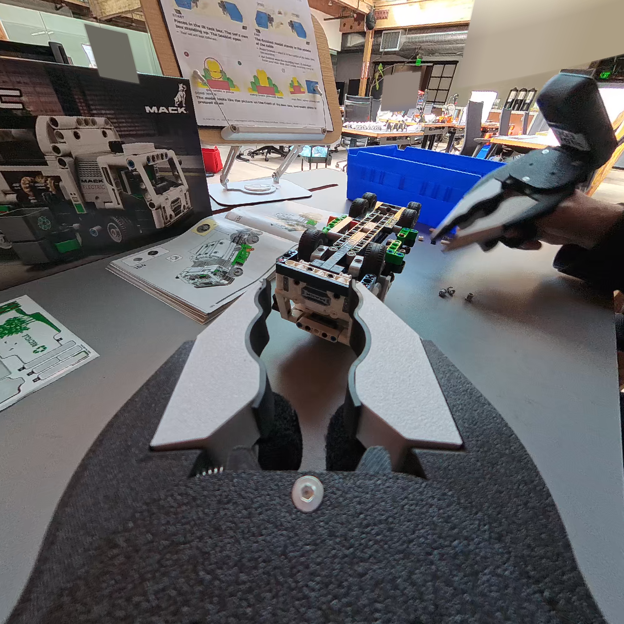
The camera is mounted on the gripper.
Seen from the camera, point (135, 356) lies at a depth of 22.3 cm.
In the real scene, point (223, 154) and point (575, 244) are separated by 538.1 cm, point to point.
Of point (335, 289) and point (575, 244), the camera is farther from point (575, 244).
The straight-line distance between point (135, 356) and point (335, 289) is 18.2 cm.
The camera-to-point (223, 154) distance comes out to 460.0 cm.
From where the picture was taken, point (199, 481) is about 5.1 cm away.
